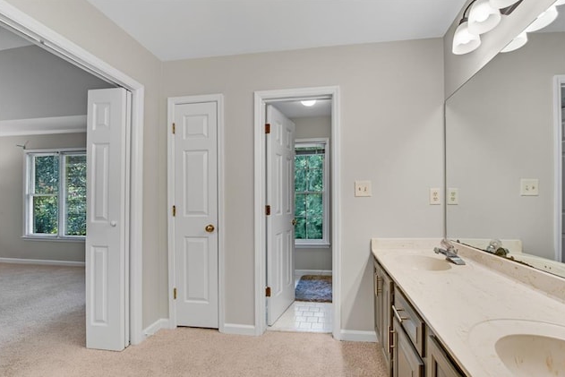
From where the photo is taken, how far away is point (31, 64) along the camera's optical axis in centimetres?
335

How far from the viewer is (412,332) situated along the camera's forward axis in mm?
1244

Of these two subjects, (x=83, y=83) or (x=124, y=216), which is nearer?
(x=124, y=216)

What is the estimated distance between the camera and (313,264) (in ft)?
14.7

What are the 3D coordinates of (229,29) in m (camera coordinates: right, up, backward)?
(-0.41, 1.23, -2.24)

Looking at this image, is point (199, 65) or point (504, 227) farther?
point (199, 65)

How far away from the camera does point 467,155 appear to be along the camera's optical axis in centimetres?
197

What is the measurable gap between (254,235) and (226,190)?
48 cm

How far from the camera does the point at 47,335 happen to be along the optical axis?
254 centimetres

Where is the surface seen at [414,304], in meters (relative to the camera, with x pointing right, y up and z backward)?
(0.53, -0.47, -1.16)

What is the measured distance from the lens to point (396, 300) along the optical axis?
5.22 feet

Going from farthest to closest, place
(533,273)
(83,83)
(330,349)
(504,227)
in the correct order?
1. (83,83)
2. (330,349)
3. (504,227)
4. (533,273)

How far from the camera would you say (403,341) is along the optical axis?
139cm

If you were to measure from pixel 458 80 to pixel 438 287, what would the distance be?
156cm

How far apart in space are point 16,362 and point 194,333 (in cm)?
126

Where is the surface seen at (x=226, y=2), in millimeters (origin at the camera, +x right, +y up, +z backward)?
(-379, 1247, -1926)

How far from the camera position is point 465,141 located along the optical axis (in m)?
2.01

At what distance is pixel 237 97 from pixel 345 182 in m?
1.23

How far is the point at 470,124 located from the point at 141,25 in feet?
8.16

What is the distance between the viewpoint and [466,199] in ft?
6.64

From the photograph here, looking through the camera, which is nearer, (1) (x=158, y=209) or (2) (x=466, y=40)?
(2) (x=466, y=40)

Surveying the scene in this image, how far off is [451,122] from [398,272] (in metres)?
1.32

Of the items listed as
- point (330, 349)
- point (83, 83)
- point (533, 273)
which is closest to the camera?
point (533, 273)
